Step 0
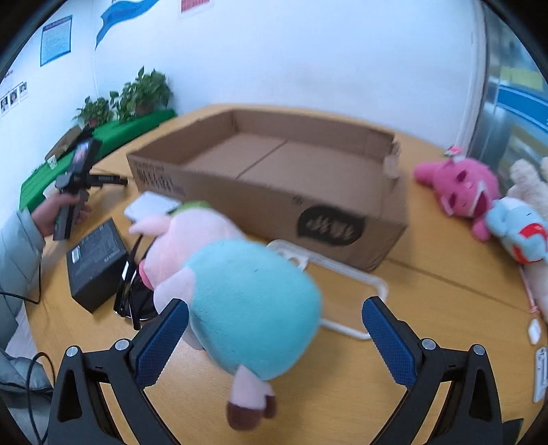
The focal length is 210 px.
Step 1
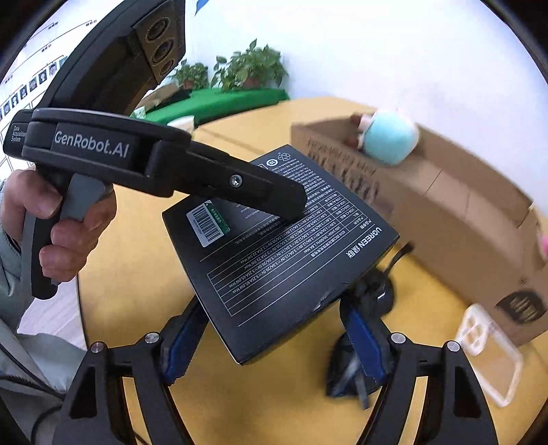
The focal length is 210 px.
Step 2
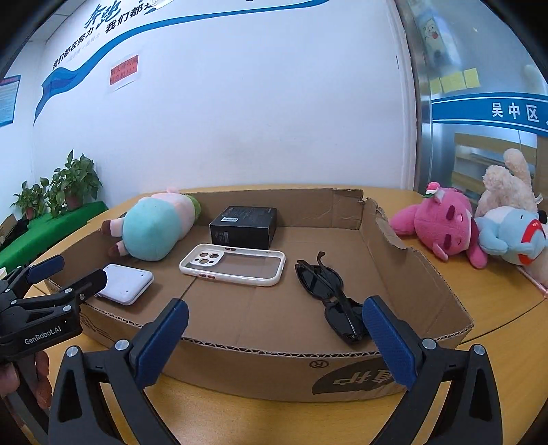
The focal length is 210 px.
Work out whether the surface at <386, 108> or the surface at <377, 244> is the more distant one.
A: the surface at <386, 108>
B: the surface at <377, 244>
A
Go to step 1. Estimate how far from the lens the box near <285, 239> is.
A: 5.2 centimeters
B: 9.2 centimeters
B
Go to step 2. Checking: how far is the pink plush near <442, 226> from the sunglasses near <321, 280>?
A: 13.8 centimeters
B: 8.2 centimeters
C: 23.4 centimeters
C
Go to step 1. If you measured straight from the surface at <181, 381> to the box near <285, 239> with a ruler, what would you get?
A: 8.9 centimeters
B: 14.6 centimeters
B
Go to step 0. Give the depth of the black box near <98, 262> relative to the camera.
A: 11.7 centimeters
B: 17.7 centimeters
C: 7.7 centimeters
B
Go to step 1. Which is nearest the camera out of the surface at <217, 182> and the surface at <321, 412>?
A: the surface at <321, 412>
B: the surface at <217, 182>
B
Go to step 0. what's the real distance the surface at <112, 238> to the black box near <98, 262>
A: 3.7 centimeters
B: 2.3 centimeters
A
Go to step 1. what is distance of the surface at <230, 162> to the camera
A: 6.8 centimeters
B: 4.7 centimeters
A
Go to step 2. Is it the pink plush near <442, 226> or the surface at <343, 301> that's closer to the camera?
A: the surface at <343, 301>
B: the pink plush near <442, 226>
A
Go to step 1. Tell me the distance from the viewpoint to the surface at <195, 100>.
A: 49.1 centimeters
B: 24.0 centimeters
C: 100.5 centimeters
C
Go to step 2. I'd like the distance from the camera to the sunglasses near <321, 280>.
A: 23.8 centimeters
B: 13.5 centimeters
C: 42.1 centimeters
A
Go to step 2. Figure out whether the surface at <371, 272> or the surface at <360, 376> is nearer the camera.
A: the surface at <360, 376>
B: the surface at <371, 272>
A
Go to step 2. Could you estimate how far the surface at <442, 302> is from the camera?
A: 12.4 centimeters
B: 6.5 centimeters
A
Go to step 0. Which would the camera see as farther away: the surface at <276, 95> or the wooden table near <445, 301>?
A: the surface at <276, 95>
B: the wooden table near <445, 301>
A
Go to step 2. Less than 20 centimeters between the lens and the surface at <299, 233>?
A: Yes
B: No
B
